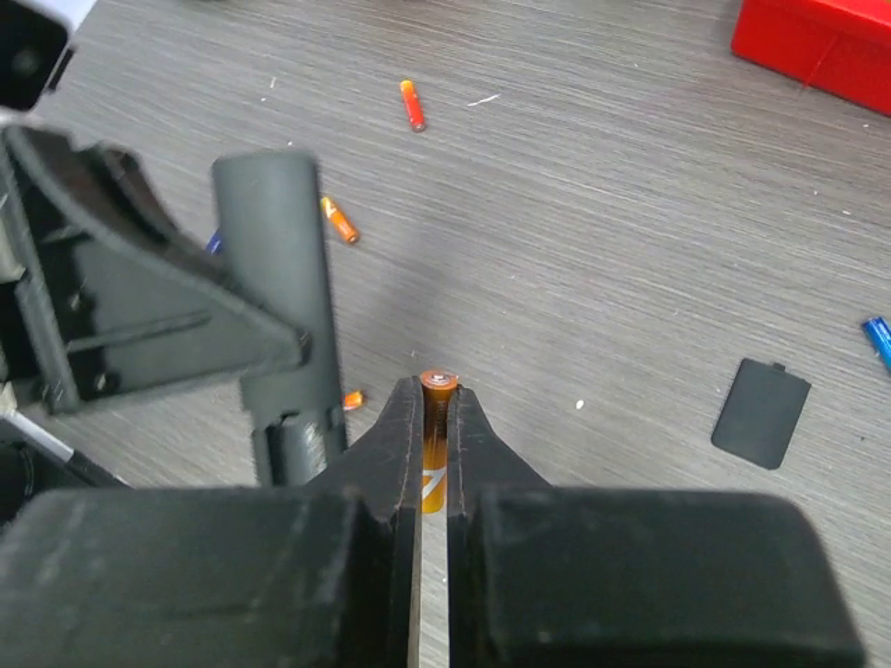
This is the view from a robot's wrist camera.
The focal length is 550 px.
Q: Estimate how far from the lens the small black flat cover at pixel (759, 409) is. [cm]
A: Roughly 31.3 cm from the viewpoint.
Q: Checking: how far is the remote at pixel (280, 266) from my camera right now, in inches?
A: I'd say 7.5 in.
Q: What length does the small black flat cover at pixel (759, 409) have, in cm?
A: Around 5.9 cm, longest side.
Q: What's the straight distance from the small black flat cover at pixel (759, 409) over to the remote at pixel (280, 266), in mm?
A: Close to 277 mm.
